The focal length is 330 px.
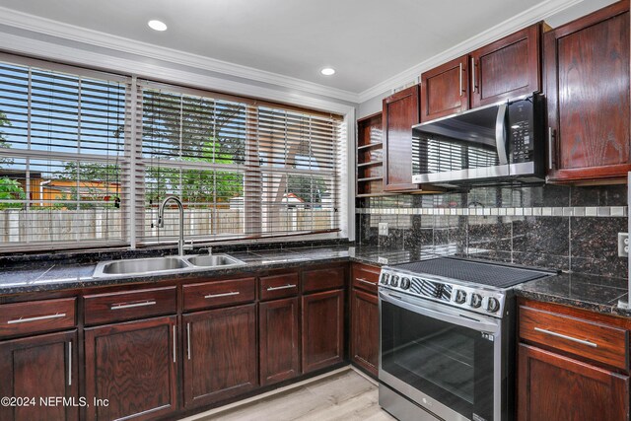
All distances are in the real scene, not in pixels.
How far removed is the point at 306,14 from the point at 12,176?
6.99 ft

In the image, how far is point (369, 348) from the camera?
7.84 feet

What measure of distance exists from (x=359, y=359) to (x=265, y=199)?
1552mm

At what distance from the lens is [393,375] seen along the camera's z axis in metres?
2.04

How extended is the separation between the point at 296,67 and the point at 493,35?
1477 mm

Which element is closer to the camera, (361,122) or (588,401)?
(588,401)

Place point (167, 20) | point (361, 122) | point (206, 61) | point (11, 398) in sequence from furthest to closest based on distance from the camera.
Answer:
point (361, 122) > point (206, 61) > point (167, 20) > point (11, 398)

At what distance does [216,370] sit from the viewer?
6.74 ft

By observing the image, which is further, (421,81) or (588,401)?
(421,81)

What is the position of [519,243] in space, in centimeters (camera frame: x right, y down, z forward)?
(132, 21, 211)

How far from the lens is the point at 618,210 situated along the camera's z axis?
1.68 meters

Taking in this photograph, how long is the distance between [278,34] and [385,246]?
201 cm

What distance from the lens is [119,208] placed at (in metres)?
2.40

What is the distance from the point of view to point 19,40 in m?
2.05

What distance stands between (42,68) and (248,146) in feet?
4.83

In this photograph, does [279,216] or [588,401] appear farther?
[279,216]

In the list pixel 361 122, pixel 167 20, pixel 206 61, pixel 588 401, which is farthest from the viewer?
pixel 361 122

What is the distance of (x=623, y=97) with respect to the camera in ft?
4.80

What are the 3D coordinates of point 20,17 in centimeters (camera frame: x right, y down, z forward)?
(-183, -120, 202)

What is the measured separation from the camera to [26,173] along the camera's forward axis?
83.8 inches

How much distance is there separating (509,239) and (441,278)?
742 millimetres

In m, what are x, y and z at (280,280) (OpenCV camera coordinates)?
(-0.24, 0.49, 2.27)

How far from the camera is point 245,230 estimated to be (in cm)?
288
